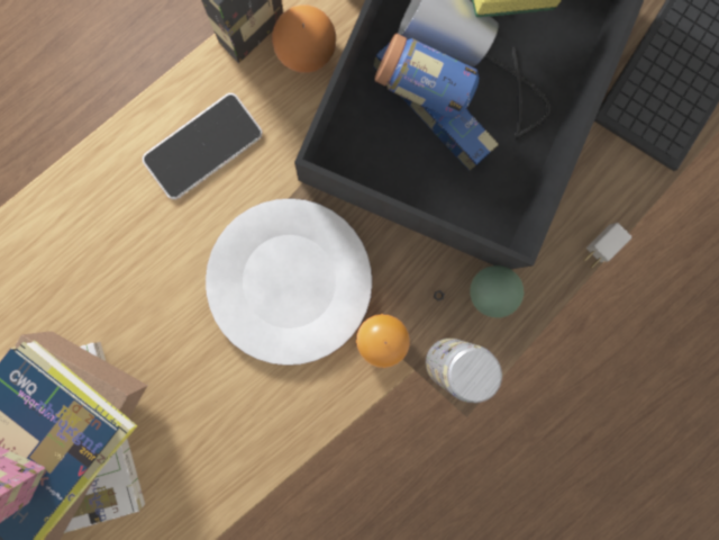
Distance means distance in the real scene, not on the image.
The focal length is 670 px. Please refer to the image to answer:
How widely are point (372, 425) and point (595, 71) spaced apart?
41.17 inches

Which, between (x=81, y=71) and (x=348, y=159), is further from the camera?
(x=81, y=71)

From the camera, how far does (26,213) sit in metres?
0.863

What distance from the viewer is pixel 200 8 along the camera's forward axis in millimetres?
1658

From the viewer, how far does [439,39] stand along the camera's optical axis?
2.663 feet

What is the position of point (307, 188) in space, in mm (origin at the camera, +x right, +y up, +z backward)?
(-70, 108, -884)

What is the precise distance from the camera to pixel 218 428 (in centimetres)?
86.4

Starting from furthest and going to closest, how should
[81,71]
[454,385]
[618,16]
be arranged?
[81,71] > [618,16] > [454,385]

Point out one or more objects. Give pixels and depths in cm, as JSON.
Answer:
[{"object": "ball", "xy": [497, 291], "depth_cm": 82.5}, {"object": "cup", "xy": [449, 28], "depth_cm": 80.2}, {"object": "jar", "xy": [427, 77], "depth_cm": 77.7}]

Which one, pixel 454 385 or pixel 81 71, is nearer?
pixel 454 385

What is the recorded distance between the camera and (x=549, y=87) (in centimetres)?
90.5

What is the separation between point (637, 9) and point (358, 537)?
1306mm

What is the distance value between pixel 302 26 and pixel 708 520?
1558 mm

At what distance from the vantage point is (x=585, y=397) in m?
1.668

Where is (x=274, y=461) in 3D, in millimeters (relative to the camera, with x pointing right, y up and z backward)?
(-111, -250, -866)

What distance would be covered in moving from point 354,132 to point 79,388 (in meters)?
0.466

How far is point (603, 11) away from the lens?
913 millimetres

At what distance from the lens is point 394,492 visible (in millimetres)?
1632
